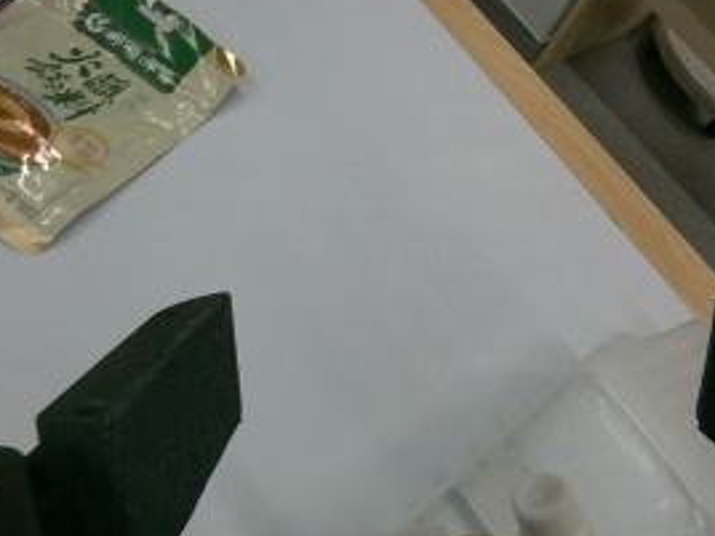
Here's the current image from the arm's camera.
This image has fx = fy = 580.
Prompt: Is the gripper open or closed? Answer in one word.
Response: Open

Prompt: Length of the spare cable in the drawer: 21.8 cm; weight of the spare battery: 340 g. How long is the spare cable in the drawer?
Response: The spare cable in the drawer is 21.8 cm long.

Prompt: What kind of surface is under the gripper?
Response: It is a smooth, plain white tabletop with a light wood edge.

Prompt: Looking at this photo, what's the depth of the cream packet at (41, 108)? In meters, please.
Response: The cream packet at (41, 108) lies at roughly 0.334 metres from the camera.

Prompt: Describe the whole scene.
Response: A shiny cream and green food packet with Chinese writing lies at the top left of a white table with a wooden edge. A clear plastic item with a pale, rounded knob-like piece is at the bottom right. Dark gripper fingers show at the left and right edges, and a dark floor area is visible beyond the table.

